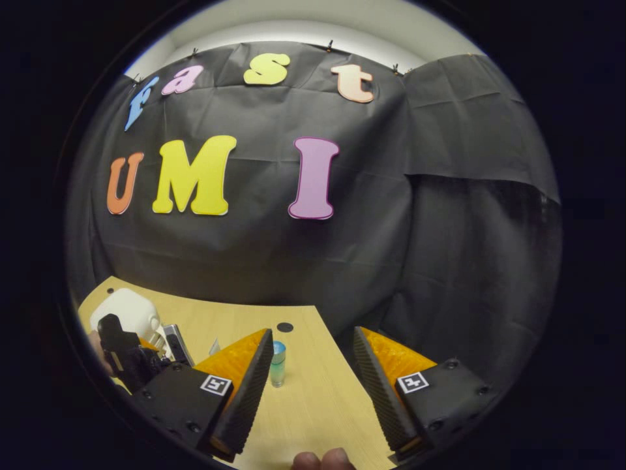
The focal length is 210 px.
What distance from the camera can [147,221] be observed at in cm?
67.8

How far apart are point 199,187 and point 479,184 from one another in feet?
3.423

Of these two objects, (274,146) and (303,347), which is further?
(274,146)

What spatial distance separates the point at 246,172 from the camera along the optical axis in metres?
0.720

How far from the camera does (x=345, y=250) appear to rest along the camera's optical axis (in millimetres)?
838

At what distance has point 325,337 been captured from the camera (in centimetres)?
60.3

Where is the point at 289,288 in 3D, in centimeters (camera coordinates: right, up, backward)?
(-9.2, -23.4, -80.4)

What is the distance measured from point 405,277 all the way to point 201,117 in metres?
1.191

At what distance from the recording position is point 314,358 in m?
0.489

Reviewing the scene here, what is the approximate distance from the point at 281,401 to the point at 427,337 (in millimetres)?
707

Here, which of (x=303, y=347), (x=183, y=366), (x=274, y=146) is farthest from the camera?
(x=274, y=146)

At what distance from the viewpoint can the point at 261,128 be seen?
714mm

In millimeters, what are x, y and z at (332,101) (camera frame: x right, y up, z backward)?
(85, 648, -746)

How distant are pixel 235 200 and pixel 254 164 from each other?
166 mm

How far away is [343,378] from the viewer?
0.407 meters

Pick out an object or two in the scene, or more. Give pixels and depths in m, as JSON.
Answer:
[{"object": "bottle", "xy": [278, 362], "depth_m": 0.343}]

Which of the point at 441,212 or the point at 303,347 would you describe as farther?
the point at 441,212

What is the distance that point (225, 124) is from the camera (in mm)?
693
